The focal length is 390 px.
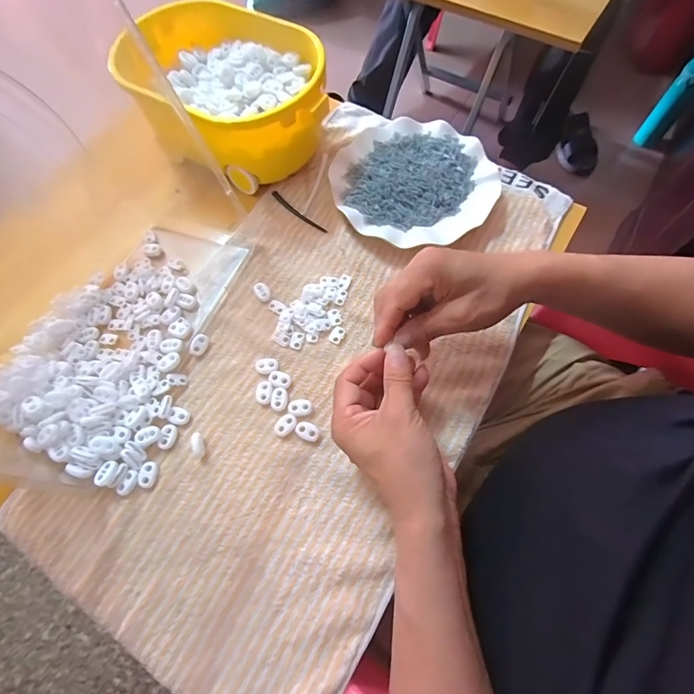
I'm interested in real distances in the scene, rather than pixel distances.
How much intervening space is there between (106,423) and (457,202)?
1.392 ft

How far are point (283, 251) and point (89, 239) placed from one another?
24.9 cm

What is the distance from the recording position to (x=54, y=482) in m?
0.33

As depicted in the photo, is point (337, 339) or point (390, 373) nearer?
point (390, 373)

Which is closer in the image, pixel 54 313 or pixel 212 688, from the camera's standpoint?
pixel 212 688

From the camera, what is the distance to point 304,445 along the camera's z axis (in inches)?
14.22

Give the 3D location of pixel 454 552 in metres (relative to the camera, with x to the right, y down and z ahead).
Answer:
(0.073, 0.139, 0.266)

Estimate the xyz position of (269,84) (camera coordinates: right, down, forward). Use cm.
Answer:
(-8.6, -29.1, 43.6)

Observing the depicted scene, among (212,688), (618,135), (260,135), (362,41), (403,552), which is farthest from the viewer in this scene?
(362,41)

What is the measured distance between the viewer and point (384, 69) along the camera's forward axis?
1.04 m

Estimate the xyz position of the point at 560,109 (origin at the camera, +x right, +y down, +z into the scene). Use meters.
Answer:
(0.613, -0.683, 1.133)

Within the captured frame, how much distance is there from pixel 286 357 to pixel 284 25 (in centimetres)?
36.4

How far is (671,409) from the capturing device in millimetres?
300

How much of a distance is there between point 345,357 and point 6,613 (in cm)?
91.7

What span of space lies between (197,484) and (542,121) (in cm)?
129.5

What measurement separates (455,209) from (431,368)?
191 millimetres

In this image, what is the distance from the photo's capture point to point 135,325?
1.338 ft

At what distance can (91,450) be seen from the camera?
346 millimetres

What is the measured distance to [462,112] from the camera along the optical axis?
4.173 ft

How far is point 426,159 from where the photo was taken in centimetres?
46.4

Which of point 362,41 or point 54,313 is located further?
point 362,41

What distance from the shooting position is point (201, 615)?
0.31 metres

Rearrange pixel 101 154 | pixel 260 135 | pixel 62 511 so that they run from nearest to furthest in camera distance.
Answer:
1. pixel 62 511
2. pixel 260 135
3. pixel 101 154
